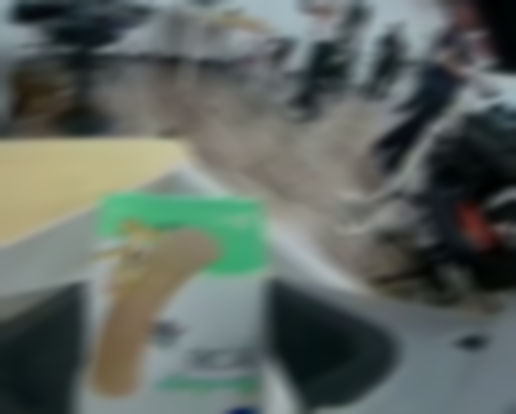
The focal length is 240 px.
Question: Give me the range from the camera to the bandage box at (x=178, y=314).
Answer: 0.08 m

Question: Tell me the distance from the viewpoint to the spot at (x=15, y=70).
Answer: 0.89 m

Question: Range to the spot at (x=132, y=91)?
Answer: 1.74 m

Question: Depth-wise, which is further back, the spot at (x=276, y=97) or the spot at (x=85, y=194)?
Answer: the spot at (x=276, y=97)

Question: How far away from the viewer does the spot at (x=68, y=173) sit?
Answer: 0.19 m

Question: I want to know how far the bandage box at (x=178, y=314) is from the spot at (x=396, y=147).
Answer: 2.58 m

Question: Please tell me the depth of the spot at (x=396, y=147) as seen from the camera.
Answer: 2.23 m

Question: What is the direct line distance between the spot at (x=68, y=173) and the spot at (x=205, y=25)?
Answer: 3.29 m

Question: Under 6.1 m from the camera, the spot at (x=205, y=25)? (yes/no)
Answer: yes

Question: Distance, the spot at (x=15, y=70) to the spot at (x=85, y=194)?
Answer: 1.78 m

